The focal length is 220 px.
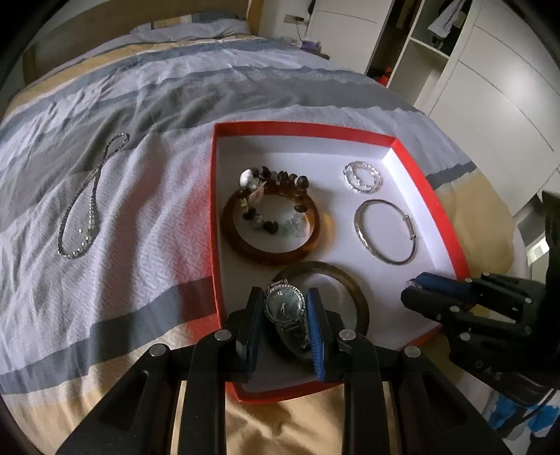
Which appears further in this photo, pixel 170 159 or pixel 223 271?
pixel 170 159

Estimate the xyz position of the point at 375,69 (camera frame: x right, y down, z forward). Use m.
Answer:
(0.650, -1.201, 1.083)

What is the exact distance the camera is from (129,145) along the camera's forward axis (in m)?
0.186

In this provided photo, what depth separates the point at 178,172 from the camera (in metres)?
0.178

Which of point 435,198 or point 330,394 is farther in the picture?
point 435,198

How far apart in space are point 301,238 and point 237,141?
0.108m

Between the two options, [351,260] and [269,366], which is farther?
[351,260]

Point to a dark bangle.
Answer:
(352,297)

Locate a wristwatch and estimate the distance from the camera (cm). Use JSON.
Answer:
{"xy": [283, 306], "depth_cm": 11.0}

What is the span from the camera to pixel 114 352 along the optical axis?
0.288 ft

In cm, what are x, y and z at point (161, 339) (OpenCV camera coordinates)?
(-7.2, 5.9, 10.2)

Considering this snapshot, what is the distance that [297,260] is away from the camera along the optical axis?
0.502ft

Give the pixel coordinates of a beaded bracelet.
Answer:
(273, 182)

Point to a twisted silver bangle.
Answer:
(362,177)

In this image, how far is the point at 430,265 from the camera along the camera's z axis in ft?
0.593

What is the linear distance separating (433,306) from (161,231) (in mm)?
202

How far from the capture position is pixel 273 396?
0.082 metres

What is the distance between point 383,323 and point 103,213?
9.94 inches

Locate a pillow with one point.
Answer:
(196,28)

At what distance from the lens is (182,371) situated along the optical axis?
0.061 m

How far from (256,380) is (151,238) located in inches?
4.73

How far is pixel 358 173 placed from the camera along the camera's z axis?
21.9 centimetres

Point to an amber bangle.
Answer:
(275, 257)
